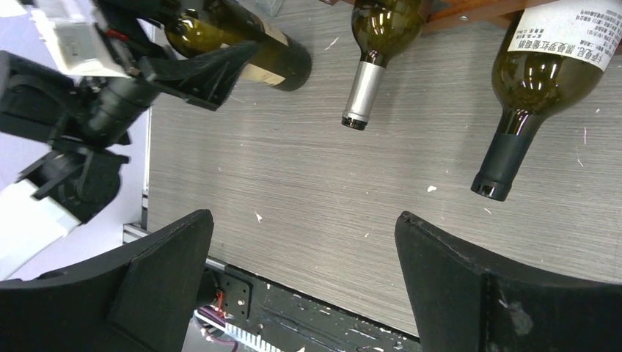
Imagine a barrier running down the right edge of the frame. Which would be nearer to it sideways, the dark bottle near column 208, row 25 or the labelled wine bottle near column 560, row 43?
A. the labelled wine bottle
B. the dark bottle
A. the labelled wine bottle
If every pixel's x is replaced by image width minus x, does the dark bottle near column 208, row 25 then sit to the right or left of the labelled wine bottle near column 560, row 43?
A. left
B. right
B. right
